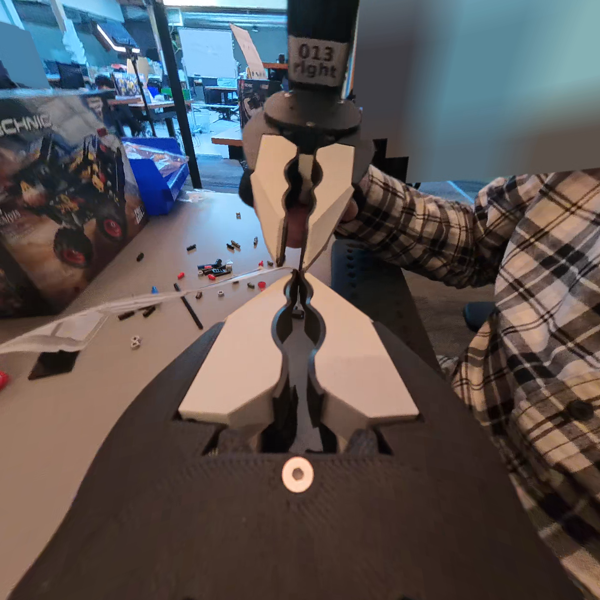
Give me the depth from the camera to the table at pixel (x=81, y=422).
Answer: Approximately 20 centimetres.
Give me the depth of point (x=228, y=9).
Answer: Approximately 457 centimetres.
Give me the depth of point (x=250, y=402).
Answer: Approximately 7 centimetres.
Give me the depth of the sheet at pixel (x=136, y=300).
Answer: Approximately 29 centimetres.
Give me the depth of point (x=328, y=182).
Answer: Approximately 15 centimetres.
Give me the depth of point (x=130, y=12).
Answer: Approximately 484 centimetres.
